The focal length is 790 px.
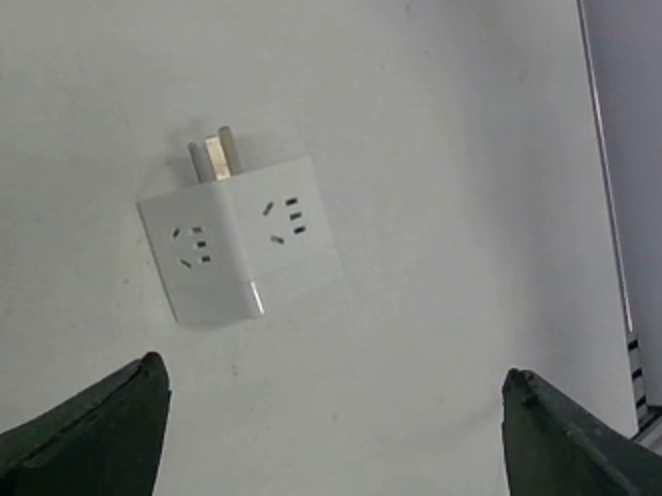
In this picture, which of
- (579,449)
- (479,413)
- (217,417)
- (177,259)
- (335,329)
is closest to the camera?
(579,449)

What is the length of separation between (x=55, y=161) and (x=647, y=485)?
0.288m

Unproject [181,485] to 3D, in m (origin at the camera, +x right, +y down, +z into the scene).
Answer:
(-0.068, 0.107, 0.352)

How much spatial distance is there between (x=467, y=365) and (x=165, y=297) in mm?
244

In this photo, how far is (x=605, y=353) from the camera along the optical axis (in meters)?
0.691

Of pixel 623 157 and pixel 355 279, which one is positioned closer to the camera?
pixel 355 279

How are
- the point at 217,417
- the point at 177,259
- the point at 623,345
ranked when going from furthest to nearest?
the point at 623,345, the point at 217,417, the point at 177,259

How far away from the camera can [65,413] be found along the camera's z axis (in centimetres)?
11.4

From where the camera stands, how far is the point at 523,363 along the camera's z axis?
22.95 inches

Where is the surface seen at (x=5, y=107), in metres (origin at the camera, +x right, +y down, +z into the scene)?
(-0.127, -0.055, 0.313)

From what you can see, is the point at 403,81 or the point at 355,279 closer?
the point at 355,279

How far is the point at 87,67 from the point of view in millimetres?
342

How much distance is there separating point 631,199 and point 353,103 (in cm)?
43.4

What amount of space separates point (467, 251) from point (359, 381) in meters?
0.143

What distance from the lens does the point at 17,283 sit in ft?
1.013

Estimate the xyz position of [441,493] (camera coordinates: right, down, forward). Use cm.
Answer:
(7.0, 15.7, 49.1)

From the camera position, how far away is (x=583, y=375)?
65.6cm

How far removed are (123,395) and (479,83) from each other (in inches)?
19.48

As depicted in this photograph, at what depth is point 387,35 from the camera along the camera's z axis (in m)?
0.499

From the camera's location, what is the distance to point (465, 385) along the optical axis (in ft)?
1.717

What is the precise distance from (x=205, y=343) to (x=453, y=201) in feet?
0.753

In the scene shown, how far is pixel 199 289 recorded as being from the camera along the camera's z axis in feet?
1.117

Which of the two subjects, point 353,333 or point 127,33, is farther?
point 353,333
